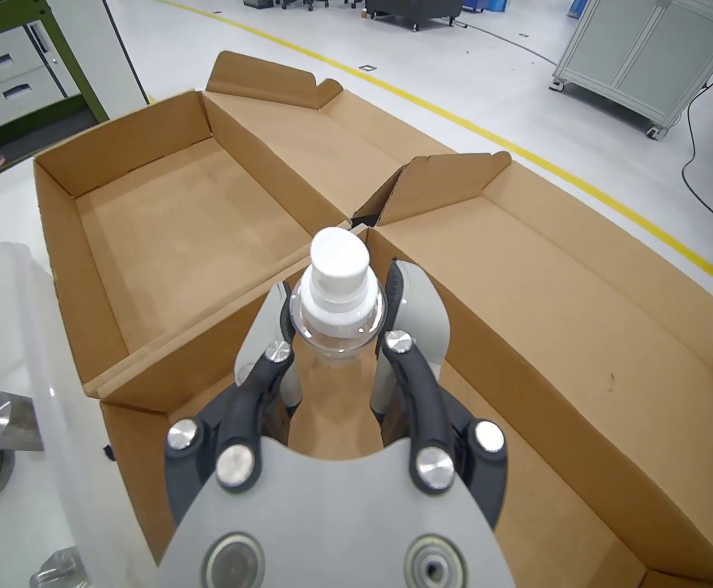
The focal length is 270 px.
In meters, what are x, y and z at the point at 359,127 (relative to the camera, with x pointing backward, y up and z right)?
(-0.435, 0.260, 0.026)

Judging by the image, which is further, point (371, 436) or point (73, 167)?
point (73, 167)

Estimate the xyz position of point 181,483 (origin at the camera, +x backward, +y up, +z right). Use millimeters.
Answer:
(-60, -46, -38)

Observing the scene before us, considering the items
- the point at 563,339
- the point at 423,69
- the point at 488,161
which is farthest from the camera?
the point at 423,69

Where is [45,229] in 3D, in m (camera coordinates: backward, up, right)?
(-0.223, 0.049, -0.265)

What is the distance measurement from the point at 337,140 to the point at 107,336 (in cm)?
33.8

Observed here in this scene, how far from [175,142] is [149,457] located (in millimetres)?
392

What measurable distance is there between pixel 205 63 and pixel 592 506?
3055 mm

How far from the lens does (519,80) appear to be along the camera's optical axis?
81.49 inches

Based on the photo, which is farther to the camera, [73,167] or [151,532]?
[73,167]

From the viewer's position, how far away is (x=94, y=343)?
0.192 metres

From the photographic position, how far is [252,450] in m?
0.059

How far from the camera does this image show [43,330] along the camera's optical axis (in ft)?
0.480

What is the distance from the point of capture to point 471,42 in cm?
256.6

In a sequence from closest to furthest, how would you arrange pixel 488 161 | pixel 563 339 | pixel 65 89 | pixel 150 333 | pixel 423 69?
1. pixel 563 339
2. pixel 150 333
3. pixel 488 161
4. pixel 65 89
5. pixel 423 69

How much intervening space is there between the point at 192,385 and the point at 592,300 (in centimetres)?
35.5

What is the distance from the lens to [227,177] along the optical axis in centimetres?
34.8

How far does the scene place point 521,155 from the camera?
144.1 cm

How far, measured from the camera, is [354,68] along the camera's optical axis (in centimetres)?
205.1

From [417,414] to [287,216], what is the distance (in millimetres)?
280

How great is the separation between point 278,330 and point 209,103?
38.3cm

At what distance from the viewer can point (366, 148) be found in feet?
1.263

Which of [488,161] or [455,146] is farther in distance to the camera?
[455,146]
